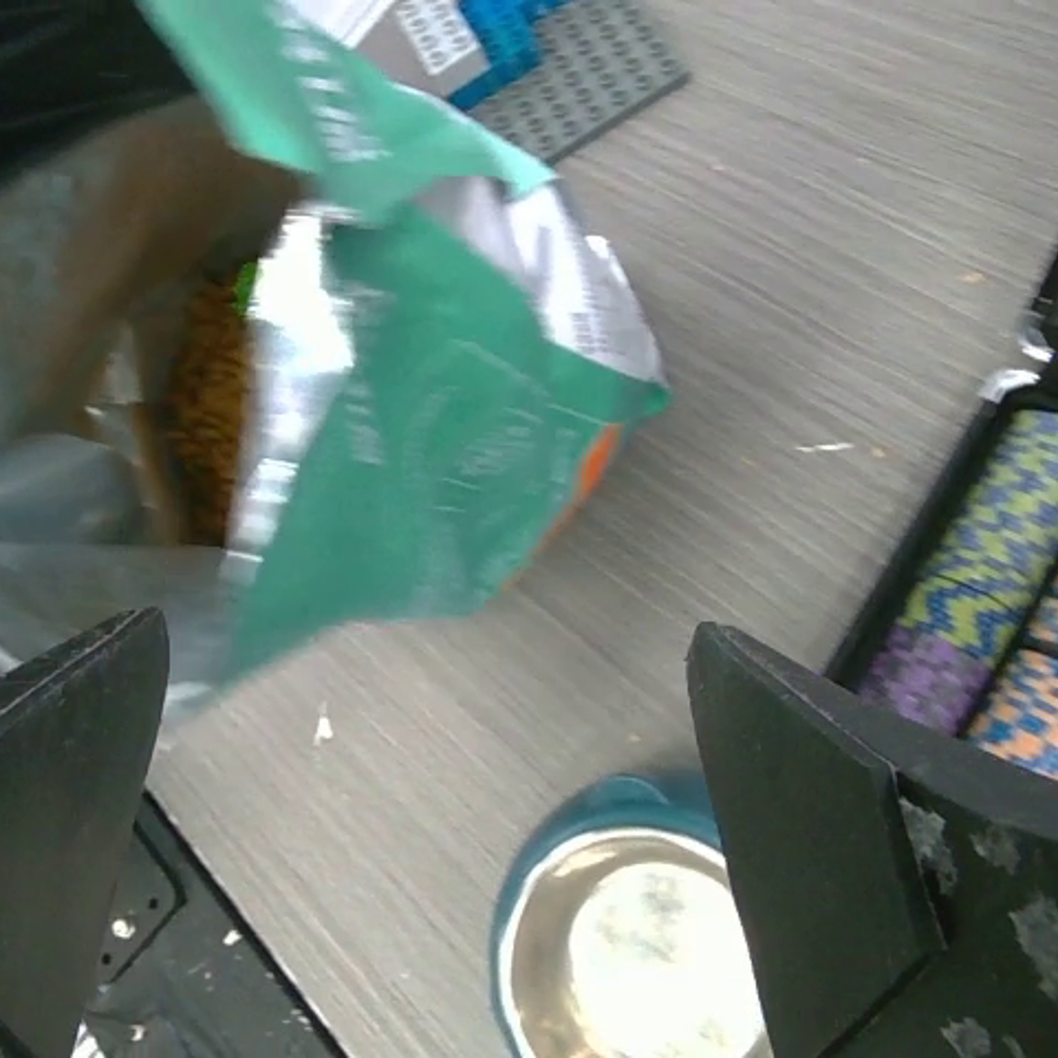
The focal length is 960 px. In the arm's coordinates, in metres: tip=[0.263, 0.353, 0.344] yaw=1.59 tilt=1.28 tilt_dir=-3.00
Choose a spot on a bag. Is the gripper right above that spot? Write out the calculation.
Bag: at (292, 153)
Going straight down, the gripper lands at: (674, 797)
Gap right in the picture ~ -0.013 m
Gap up in the picture ~ 0.079 m
Picture right, in the arm's axes = (cos(yaw), sin(yaw)) = (cos(1.59), sin(1.59)) = (-0.019, 1.000)
Picture up, in the arm's axes = (-sin(yaw), cos(yaw)) = (-1.000, -0.019)
Move = gap right * picture right + gap up * picture up = -0.013 * (-0.019, 1.000) + 0.079 * (-1.000, -0.019) = (-0.079, -0.015) m
Target = tip + move = (0.263, 0.353) + (-0.079, -0.015) = (0.184, 0.338) m
Length of the move = sqrt((-0.079)**2 + (-0.015)**2) = 0.080 m
Lined up (within 0.02 m)? 0.080 >= 0.02, so no
